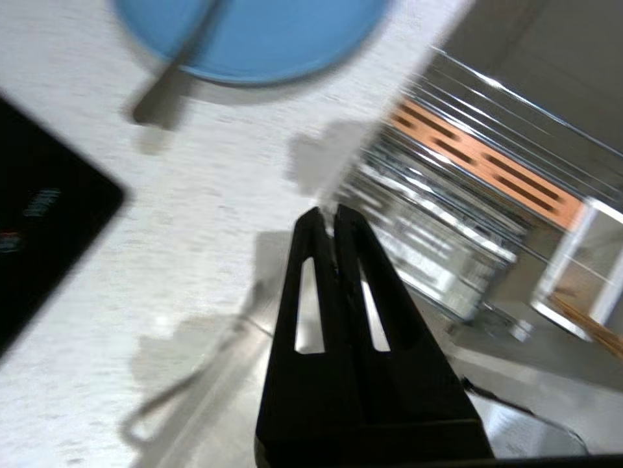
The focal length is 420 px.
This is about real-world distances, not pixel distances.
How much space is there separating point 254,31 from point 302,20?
33 mm

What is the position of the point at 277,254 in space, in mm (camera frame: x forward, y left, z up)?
(258, 22, -13)

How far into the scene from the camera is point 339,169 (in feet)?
0.879

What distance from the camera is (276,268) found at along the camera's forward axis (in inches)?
10.15

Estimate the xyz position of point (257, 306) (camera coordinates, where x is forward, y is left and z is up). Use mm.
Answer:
(254, 33, -44)

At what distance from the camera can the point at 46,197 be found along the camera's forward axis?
10.44 inches

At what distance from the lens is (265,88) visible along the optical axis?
0.926 feet

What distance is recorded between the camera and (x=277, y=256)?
258mm

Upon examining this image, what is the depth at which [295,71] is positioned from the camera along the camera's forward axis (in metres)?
0.260

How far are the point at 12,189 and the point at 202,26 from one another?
0.532 ft

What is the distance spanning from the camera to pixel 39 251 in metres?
0.257

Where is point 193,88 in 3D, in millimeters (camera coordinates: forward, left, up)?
(287, 82, 99)

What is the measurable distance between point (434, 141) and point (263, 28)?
33.9 centimetres

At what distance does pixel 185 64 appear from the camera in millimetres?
267

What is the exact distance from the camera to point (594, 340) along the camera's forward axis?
47.7 cm
